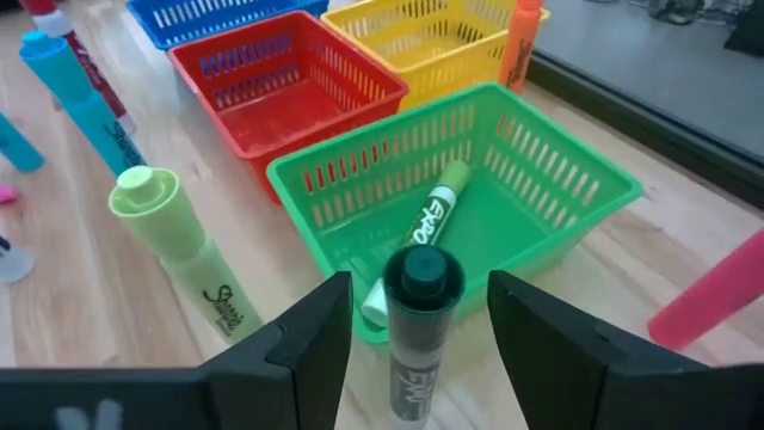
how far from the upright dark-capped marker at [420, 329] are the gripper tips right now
The upright dark-capped marker at [420, 329] is 2.2 cm away.
